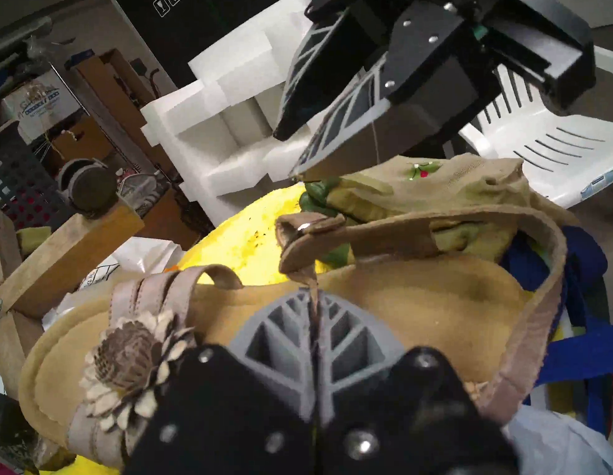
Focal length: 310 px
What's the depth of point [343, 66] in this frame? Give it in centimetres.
Roughly 14.6 centimetres.
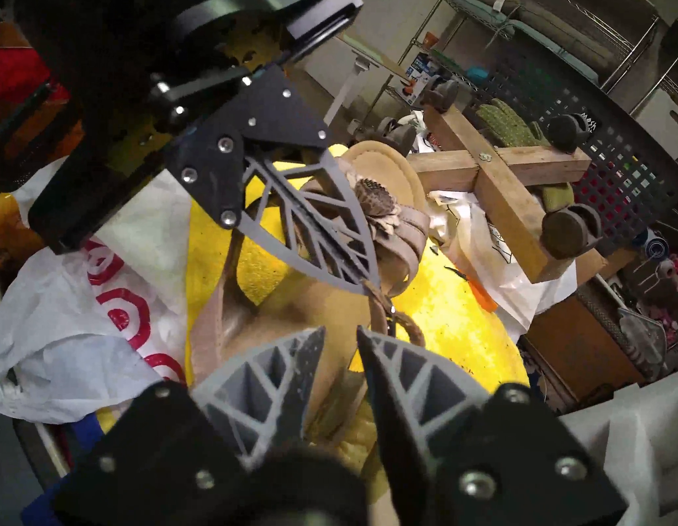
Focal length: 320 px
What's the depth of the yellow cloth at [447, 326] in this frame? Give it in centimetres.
Roughly 27.7 centimetres.
